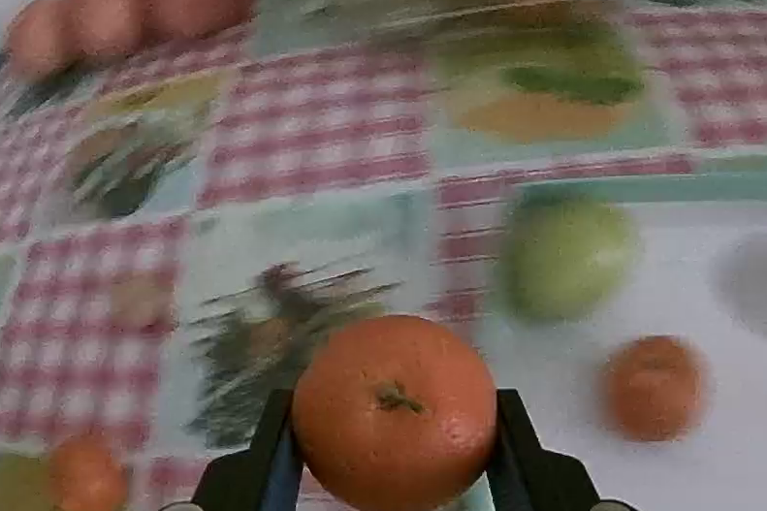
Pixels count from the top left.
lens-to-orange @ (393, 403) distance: 10.0cm
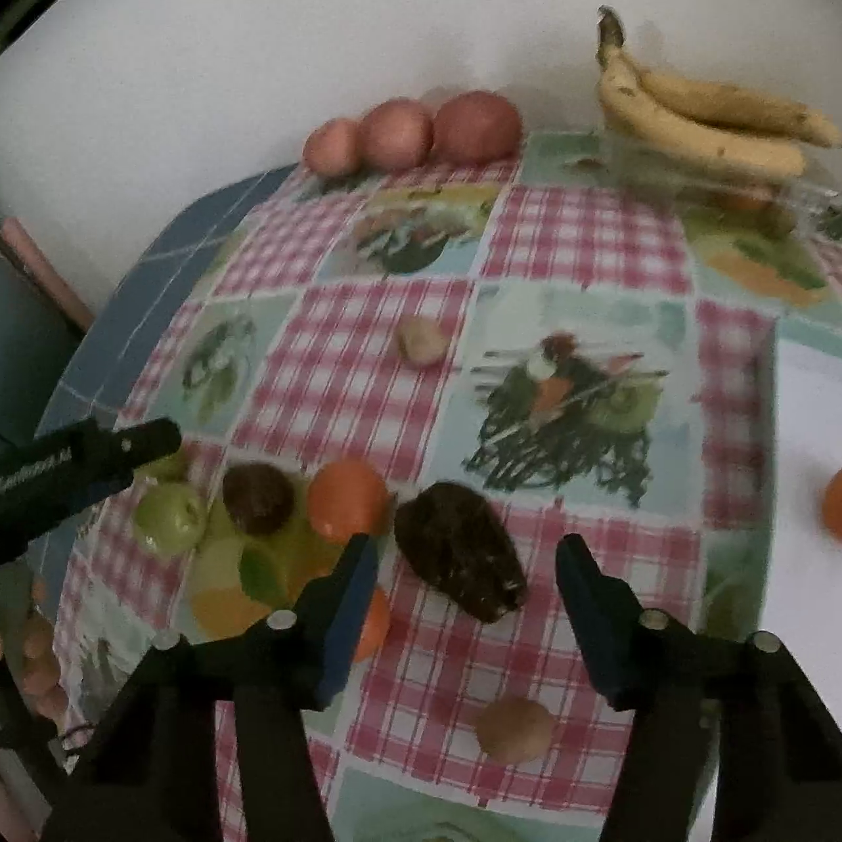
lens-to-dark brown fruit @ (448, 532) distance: 13.5cm
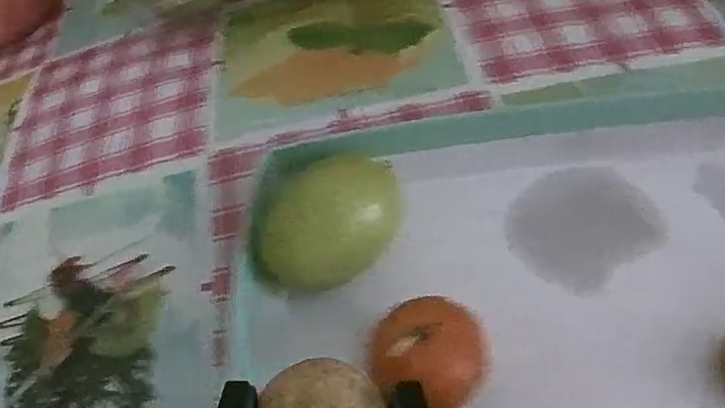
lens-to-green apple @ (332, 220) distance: 18.9cm
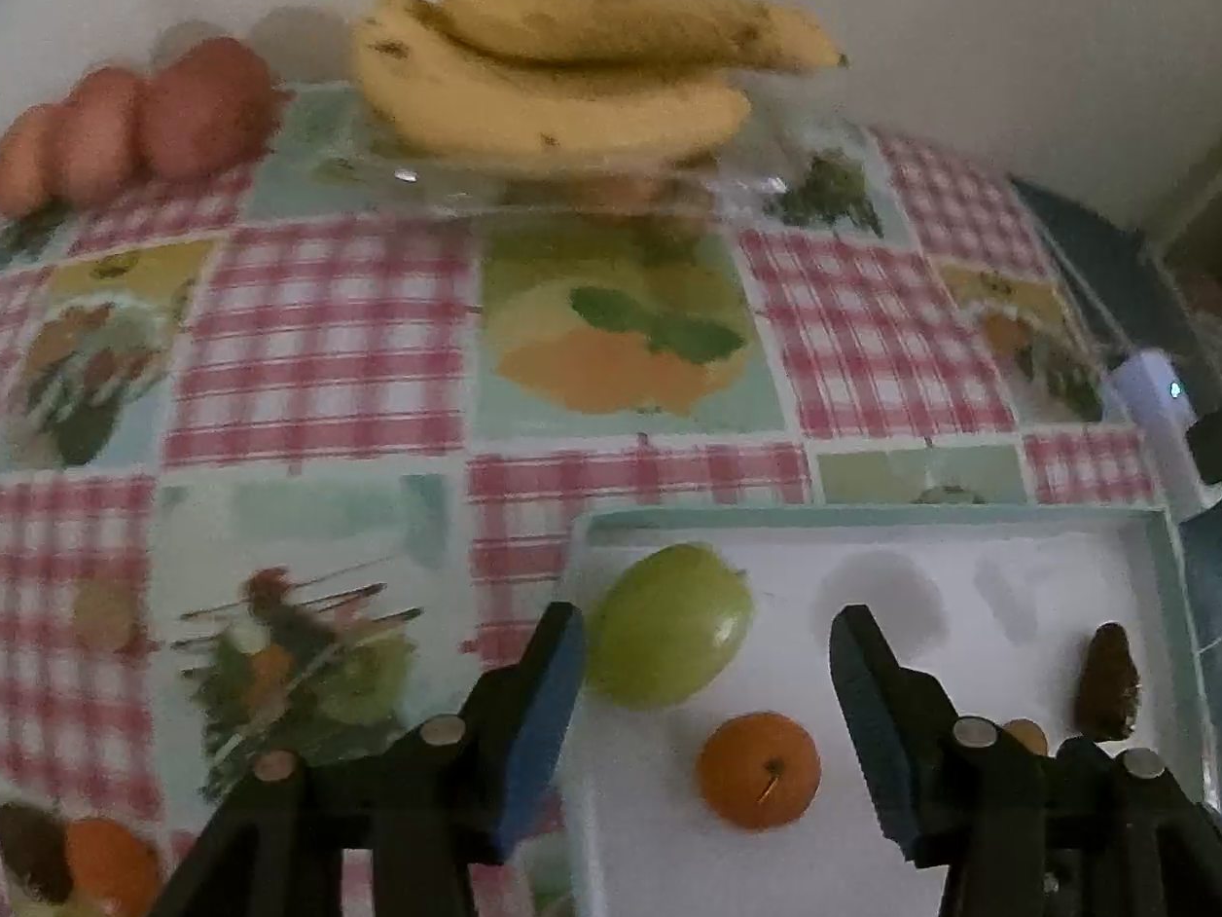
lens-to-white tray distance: 22.7cm
